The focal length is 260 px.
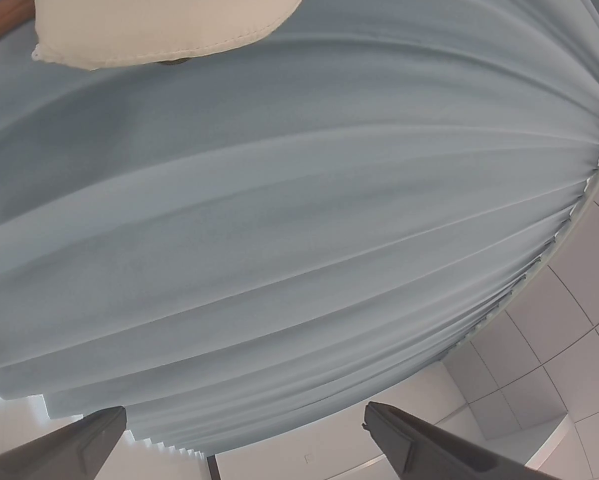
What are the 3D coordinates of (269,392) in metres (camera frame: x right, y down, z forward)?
(-0.101, 0.607, 0.921)

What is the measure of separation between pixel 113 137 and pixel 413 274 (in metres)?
0.649

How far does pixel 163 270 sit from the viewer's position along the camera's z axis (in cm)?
33.1

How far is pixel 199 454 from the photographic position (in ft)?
5.461

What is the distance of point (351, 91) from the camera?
0.305m

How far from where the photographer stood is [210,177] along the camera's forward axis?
28.4 centimetres

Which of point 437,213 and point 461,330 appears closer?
point 437,213

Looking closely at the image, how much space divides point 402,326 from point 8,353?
1.175 m

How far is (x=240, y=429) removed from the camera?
1298mm

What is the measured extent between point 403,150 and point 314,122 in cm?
20.4

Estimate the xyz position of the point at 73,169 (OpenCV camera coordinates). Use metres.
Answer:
(-0.219, -0.081, 0.196)

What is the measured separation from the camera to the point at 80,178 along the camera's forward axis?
0.196 meters

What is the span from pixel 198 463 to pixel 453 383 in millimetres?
2787

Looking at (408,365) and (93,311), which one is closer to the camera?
(93,311)

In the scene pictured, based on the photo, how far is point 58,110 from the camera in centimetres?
19.6

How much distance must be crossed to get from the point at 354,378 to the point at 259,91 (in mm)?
1449

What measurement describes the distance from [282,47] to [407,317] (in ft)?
3.032

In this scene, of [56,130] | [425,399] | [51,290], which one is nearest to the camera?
[56,130]

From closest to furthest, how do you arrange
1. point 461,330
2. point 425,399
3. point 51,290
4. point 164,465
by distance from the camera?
point 51,290
point 164,465
point 461,330
point 425,399

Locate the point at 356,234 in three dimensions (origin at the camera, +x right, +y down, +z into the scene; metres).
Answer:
(0.094, -0.010, 0.433)

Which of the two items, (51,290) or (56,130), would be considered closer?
(56,130)

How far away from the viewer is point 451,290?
2.825 feet

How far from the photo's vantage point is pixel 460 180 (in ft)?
1.749
